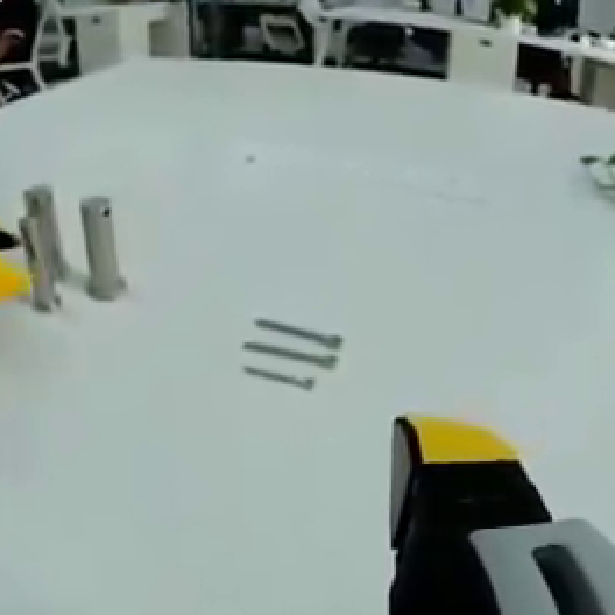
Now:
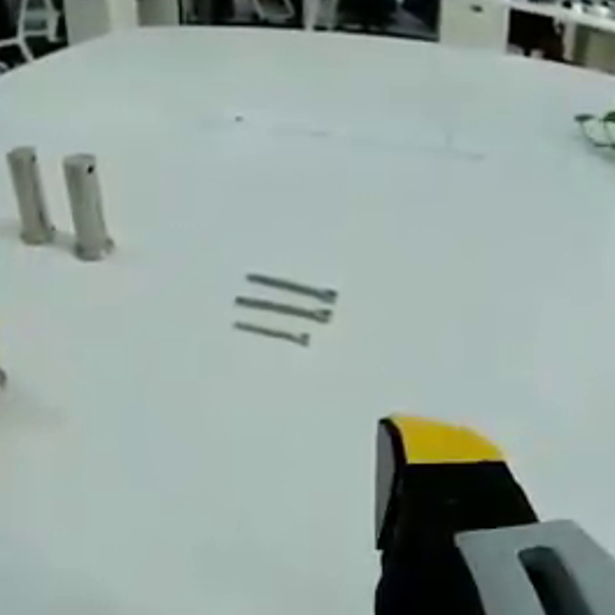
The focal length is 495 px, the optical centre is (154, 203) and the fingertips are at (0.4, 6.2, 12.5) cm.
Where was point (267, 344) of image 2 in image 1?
[273, 388]
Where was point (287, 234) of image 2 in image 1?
[295, 278]
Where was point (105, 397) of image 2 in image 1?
[115, 434]
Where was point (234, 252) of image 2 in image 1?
[239, 292]
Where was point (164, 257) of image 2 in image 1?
[173, 296]
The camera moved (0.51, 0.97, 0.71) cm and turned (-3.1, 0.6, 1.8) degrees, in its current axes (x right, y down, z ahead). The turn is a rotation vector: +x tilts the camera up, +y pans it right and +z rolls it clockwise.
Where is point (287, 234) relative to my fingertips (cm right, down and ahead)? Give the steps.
In image 1: (295, 278)
Lens distortion: too large to triangulate
Estimated depth ≈ 31.2 cm
Right of the camera ≈ 8.6 cm
Down from the camera ≈ 2.0 cm
From the fingertips = (right, down, depth) - fingertips = (8.6, 2.0, 31.2) - (0.4, 6.2, 12.5) = (8.2, -4.2, 18.7) cm
Would the fingertips close on that exact spot? no
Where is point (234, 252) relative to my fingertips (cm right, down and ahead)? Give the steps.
In image 1: (239, 292)
Lens distortion: too large to triangulate
Estimated depth ≈ 30.2 cm
Right of the camera = (x - centre x) * depth / focal length = (234 - 154) * 30.2 / 495 = 4.9 cm
Down from the camera = (y - centre y) * depth / focal length = (252 - 203) * 30.2 / 495 = 3.0 cm
From the fingertips = (right, down, depth) - fingertips = (4.9, 3.0, 30.2) - (0.4, 6.2, 12.5) = (4.5, -3.2, 17.7) cm
Would the fingertips close on that exact spot? no
